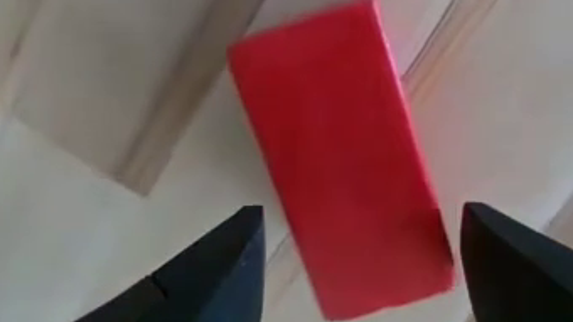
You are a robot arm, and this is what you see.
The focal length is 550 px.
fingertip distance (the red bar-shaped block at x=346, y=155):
1.6 centimetres.
